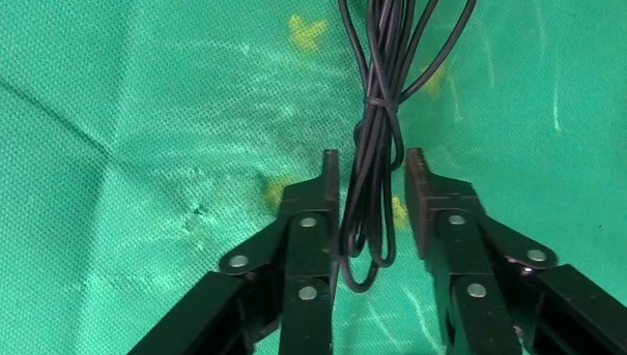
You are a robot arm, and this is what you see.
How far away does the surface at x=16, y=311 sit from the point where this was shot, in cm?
15.8 cm
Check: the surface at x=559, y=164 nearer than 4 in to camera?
Nope
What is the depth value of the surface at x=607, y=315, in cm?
7.7 cm
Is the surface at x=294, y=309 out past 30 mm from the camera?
Yep
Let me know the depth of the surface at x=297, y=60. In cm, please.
16.4 cm
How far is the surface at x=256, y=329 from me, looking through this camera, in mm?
100 mm
